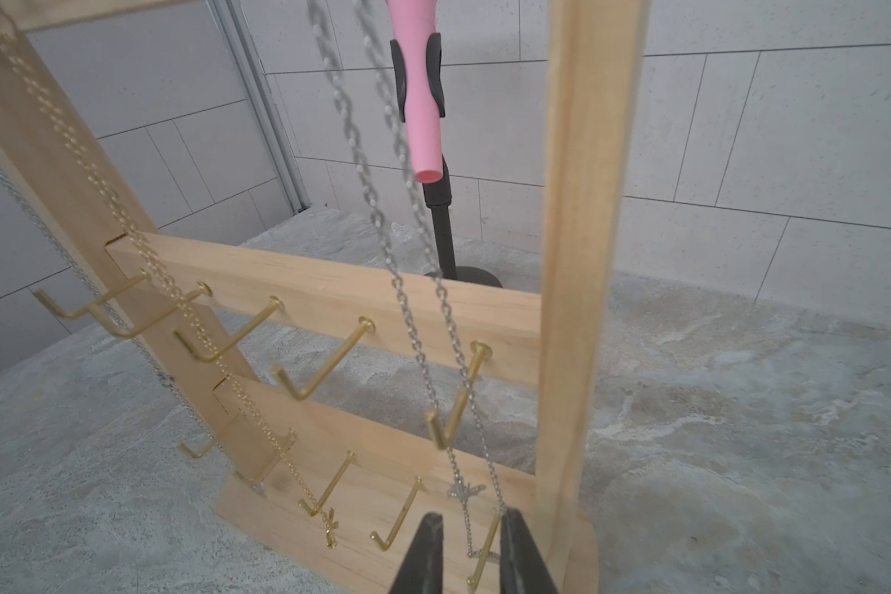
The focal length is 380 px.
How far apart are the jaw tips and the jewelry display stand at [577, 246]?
0.070 meters
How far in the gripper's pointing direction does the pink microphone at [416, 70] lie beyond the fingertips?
0.241 meters
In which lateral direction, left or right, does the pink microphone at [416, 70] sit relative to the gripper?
left
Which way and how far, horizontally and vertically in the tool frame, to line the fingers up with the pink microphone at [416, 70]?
0.039 meters to the left, 0.110 meters up
